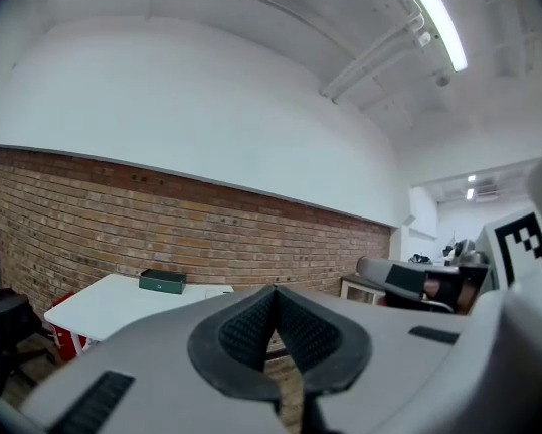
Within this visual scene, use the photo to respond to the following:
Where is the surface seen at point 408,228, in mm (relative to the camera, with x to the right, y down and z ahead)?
(2534, 229, 2224)

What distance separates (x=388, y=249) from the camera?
2.183 metres

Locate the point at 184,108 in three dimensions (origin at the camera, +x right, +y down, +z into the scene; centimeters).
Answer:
(-59.4, -73.3, 81.7)

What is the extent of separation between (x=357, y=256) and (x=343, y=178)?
3.243ft

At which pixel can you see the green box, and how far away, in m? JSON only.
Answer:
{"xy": [163, 280], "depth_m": 0.708}

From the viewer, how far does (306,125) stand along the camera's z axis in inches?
50.94

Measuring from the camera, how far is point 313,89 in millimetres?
1418

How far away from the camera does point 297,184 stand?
1181 mm

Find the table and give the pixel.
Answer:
[115,299]

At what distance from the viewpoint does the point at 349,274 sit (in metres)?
1.622

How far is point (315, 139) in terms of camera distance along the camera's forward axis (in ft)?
4.357

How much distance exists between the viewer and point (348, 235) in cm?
165.8

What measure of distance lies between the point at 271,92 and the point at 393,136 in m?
2.765

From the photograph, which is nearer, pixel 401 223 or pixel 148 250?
pixel 148 250

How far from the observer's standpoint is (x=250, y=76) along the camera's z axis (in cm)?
106.0

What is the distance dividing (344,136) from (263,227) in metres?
1.444

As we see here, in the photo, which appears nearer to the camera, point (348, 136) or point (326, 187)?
point (326, 187)

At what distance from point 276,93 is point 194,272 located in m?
1.633

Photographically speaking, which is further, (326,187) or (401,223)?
(401,223)
